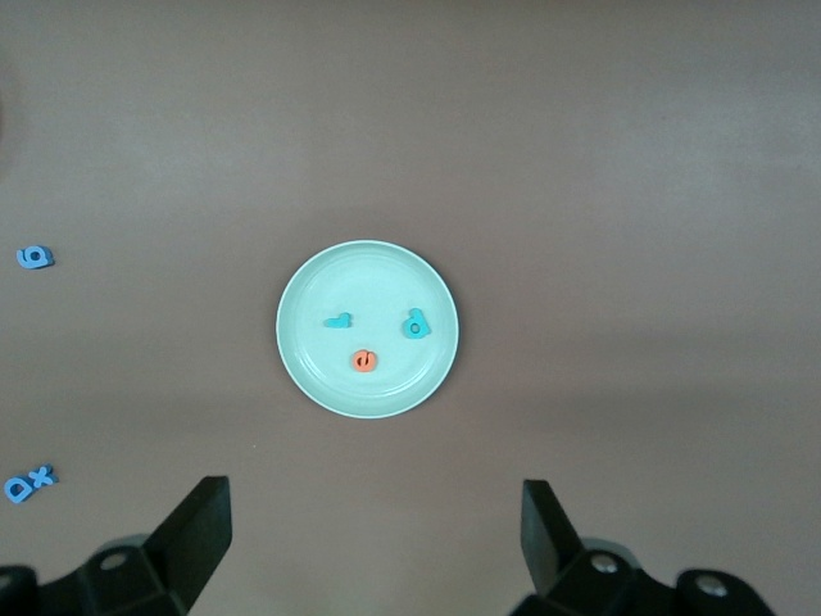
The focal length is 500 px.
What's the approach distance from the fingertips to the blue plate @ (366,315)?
39.8 cm.
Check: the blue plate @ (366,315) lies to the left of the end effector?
Yes.
